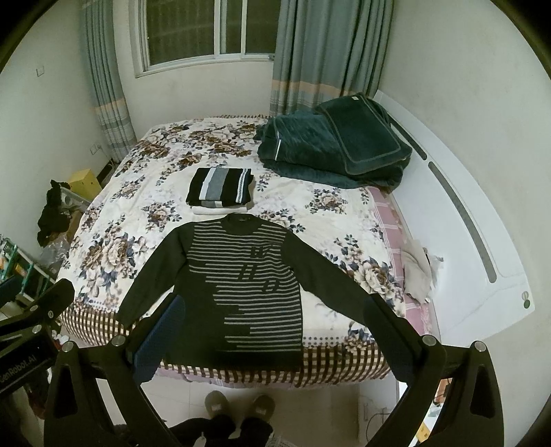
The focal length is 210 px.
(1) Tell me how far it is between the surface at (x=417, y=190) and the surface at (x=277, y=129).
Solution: around 76 centimetres
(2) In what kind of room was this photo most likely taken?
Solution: a bedroom
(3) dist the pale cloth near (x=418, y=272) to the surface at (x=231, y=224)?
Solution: around 76 centimetres
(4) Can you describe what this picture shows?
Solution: A dark long-sleeved top with pale stripes is spread out on a flower-patterned bedspread, with a small folded striped item and a dark green folded bundle nearby, curtains at the window, and black robotic gripper parts in the foreground.
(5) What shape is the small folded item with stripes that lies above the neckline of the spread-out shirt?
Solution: It is roughly rectangular.
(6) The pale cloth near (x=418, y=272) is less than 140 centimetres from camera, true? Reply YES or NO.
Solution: YES
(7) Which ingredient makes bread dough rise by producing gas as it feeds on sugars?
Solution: yeast
